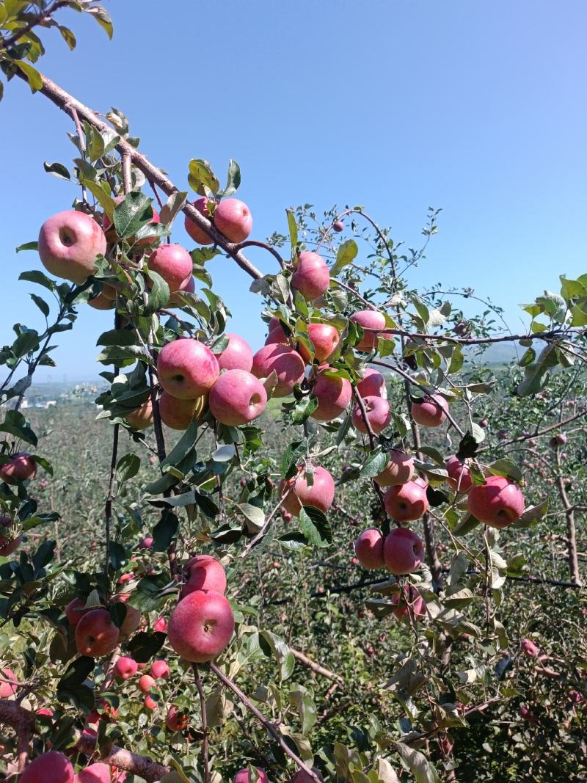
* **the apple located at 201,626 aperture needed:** 8 centimeters.
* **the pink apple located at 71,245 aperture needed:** 8 centimeters.
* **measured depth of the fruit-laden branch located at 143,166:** 79 centimeters.
